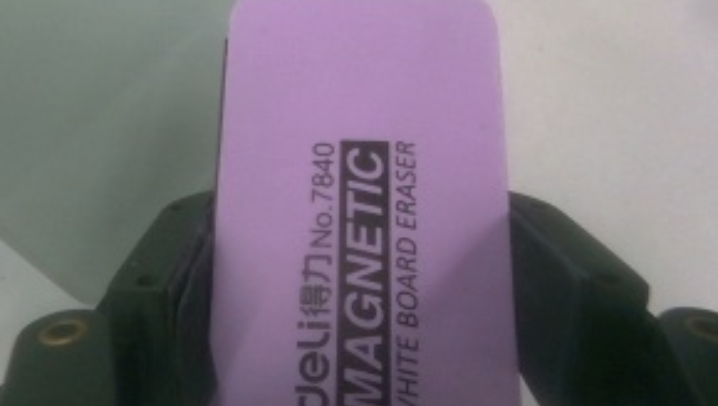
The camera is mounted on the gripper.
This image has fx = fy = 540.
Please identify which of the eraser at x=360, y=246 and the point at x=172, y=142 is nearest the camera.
the eraser at x=360, y=246
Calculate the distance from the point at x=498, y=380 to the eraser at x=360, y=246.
Somewhere around 2.9 cm.
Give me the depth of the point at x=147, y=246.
That's 7.7 cm.
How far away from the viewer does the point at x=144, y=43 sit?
12.3 cm from the camera.
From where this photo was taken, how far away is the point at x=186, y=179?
I'd estimate 15.1 cm.
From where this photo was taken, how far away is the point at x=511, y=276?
The camera is 8.8 cm from the point at x=511, y=276.
